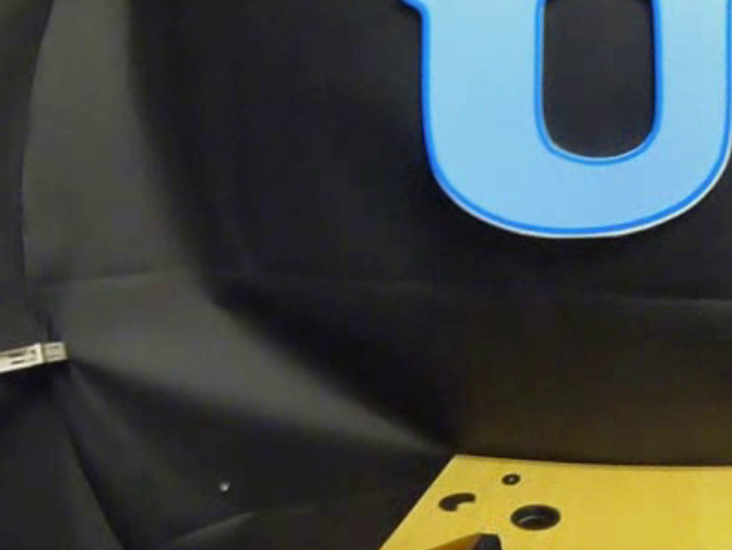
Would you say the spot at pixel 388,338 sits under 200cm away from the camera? yep
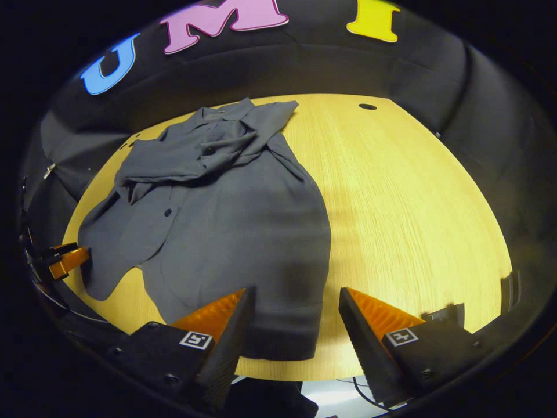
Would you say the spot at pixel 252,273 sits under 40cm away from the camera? yep
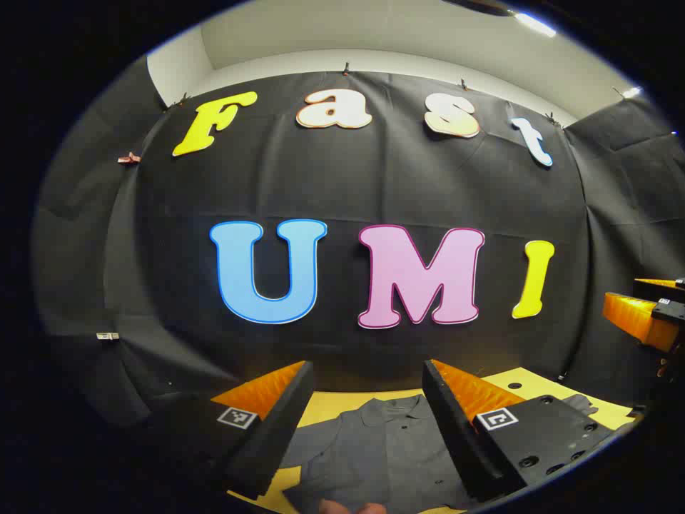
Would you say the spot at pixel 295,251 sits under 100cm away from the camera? yep
